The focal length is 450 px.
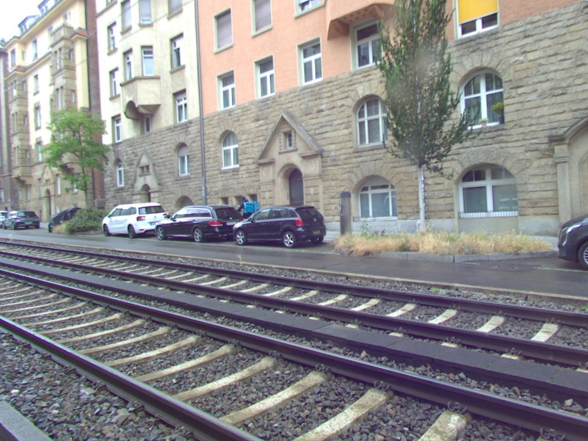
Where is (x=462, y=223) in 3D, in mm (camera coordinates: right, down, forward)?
(6087, 123, 16147)

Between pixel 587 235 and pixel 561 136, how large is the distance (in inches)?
207

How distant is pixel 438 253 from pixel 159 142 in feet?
74.5

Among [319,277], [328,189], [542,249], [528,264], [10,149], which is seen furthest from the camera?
[10,149]

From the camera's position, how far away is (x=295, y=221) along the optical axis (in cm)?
1542

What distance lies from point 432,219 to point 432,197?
0.78 metres

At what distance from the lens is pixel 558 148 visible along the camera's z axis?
13427 mm

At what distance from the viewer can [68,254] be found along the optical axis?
53.9 feet

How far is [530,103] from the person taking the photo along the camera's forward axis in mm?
14117

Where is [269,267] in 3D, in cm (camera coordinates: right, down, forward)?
(-54, 103, 1032)

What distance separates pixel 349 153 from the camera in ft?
63.1

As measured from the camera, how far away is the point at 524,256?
11.1 metres

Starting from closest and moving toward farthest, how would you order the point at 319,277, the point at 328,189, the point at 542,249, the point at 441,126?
1. the point at 319,277
2. the point at 542,249
3. the point at 441,126
4. the point at 328,189

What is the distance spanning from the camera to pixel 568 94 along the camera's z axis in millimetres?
13344

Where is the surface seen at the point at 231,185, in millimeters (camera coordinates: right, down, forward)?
(-3386, -1884, 24855)

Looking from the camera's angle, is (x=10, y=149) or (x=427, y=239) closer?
(x=427, y=239)

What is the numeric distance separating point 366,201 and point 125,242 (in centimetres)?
1131

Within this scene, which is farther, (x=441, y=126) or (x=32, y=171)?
(x=32, y=171)

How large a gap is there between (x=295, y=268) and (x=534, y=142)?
8.99m

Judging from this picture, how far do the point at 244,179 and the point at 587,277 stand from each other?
57.6 feet

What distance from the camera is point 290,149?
21.9 meters

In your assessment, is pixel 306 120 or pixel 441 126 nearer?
pixel 441 126

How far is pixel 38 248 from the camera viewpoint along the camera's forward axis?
767 inches
